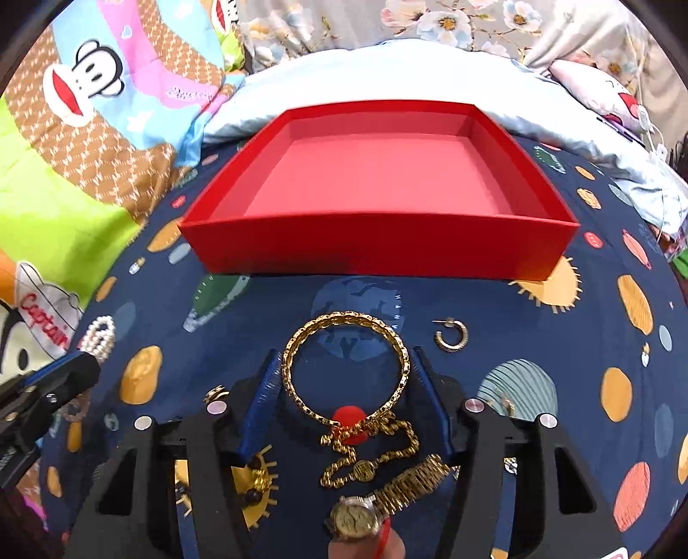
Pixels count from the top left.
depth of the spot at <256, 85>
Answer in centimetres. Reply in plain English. From the lens, the spot at <256, 85> is about 52.1 centimeters away.
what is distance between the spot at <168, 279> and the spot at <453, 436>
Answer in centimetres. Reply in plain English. Straight-line distance, the spot at <168, 279> to the spot at <453, 436>: 22.5 centimeters.
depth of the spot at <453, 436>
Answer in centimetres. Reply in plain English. The spot at <453, 436> lies at roughly 6.5 centimeters from the camera.
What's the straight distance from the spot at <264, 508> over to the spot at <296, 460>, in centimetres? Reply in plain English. A string stretched from the spot at <264, 508> to the spot at <296, 460> would measure 3.3 centimeters.
